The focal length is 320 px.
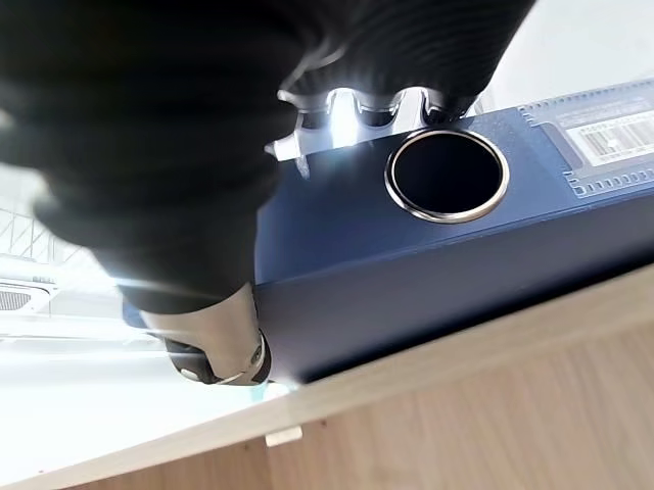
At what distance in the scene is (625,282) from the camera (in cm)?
16.8

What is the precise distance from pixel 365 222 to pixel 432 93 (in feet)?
0.163

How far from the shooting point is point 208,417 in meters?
0.185

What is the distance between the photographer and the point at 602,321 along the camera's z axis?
0.170 m

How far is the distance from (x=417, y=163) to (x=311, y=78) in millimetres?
53

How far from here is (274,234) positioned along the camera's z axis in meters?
0.120

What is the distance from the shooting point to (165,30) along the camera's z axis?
0.041 meters

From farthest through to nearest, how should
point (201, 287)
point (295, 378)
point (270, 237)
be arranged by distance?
1. point (295, 378)
2. point (270, 237)
3. point (201, 287)

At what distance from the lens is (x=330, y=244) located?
12.4 centimetres

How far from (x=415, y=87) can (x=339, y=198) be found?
0.045 meters

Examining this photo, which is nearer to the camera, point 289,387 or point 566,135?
point 566,135

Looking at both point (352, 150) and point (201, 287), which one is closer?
point (201, 287)

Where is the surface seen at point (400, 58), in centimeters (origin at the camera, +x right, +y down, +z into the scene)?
(2.1, -5.0, 7.9)

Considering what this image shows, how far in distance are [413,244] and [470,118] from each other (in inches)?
2.23

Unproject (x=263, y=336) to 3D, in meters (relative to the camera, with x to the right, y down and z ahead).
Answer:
(-0.020, 0.030, 0.128)

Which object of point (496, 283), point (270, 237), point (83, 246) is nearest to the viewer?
point (83, 246)

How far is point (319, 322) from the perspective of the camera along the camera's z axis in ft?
0.484

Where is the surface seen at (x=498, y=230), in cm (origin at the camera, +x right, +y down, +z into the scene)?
(6.7, -1.1, 11.6)

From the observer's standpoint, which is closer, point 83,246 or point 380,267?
point 83,246

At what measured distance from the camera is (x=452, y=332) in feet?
0.641

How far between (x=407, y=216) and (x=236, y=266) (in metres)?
0.071

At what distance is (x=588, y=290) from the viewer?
0.181 meters
